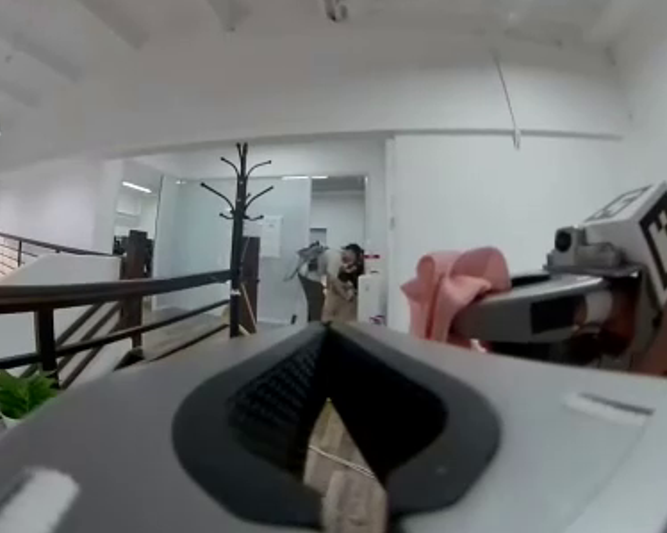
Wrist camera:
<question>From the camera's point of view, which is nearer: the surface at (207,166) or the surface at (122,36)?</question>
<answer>The surface at (122,36).</answer>
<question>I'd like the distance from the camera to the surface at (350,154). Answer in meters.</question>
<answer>3.83 m.</answer>
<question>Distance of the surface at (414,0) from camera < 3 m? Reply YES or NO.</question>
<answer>YES.</answer>
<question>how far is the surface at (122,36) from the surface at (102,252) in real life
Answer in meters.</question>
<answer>2.80 m.</answer>
